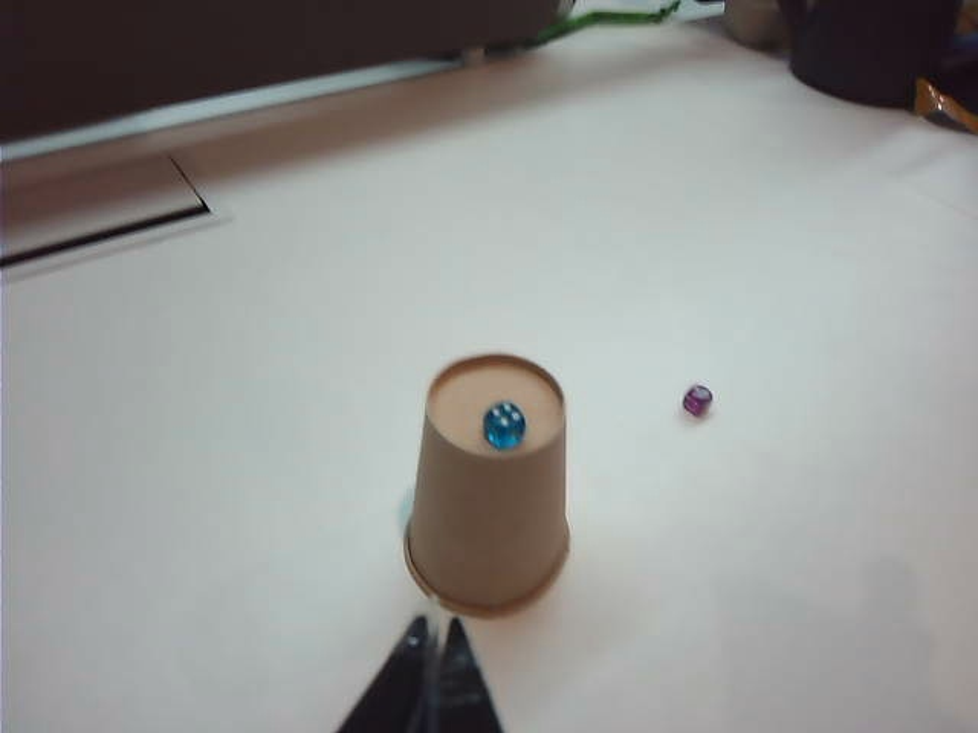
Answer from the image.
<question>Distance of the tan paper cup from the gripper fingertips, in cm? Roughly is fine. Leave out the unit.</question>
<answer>18</answer>
